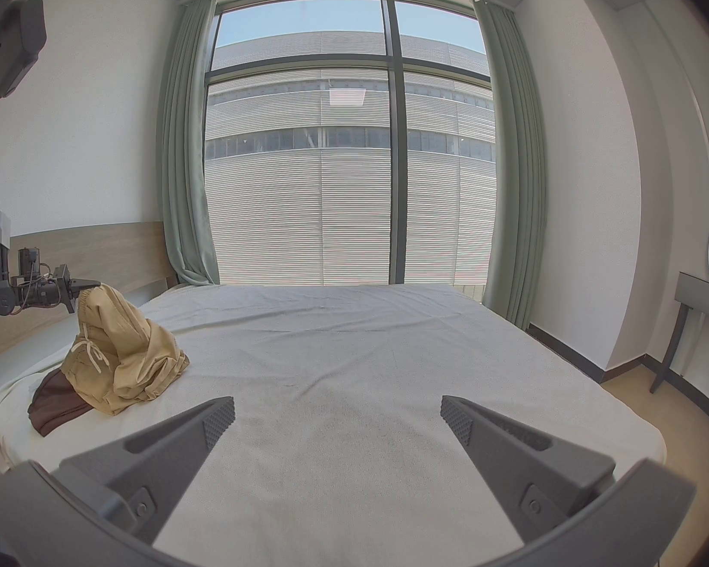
Prompt: Is it point (465, 132) or point (477, 306) that's closer to the camera?
1: point (477, 306) 2: point (465, 132)
Response: 1: point (477, 306)

Prompt: What's the camera's distance to point (369, 160)?
1: 1.46 m 2: 1.00 m
Response: 1: 1.46 m

Prompt: Compute the depth of point (342, 426) in camera coordinates.
1: 0.24 m 2: 0.65 m 3: 1.07 m 4: 0.40 m
Response: 4: 0.40 m

Prompt: Which is nearer to the camera, would you say: point (355, 453) or point (328, 229)?
1: point (355, 453) 2: point (328, 229)
Response: 1: point (355, 453)

Prompt: Distance between point (355, 453) and point (369, 160) please
1: 1.07 m 2: 1.62 m
Response: 2: 1.62 m

Prompt: What depth would a depth sensor at the camera report for point (201, 280)?
1: 0.40 m 2: 1.36 m 3: 0.22 m 4: 0.74 m
Response: 2: 1.36 m

